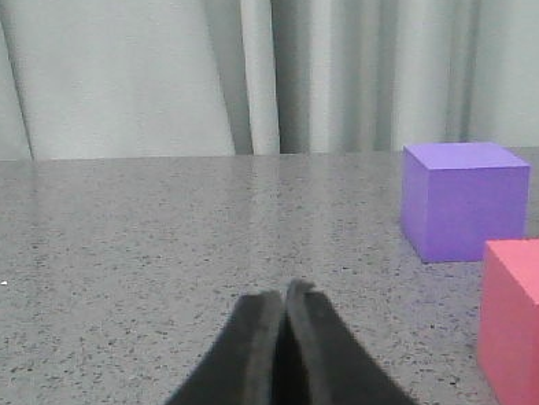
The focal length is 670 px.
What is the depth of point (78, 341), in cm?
33.1
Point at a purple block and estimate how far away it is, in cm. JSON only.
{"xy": [464, 190], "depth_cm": 39.7}
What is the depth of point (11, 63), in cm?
63.7
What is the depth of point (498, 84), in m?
0.678
